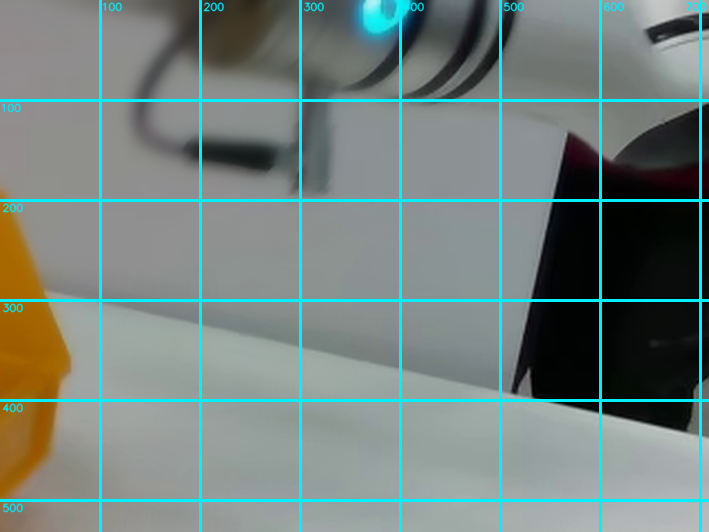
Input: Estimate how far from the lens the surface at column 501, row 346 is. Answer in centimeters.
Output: 81.9
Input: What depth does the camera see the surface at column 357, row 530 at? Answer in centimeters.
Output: 55.1
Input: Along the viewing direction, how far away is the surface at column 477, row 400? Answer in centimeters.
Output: 76.4
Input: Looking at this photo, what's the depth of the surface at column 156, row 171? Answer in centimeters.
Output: 81.9
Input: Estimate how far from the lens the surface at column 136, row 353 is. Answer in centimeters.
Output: 72.6
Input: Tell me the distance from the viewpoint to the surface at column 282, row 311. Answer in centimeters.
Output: 82.9
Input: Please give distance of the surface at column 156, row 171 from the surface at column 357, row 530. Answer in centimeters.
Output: 33.8
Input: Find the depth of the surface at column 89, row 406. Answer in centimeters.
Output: 63.4
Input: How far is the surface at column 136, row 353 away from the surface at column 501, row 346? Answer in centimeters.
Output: 22.6
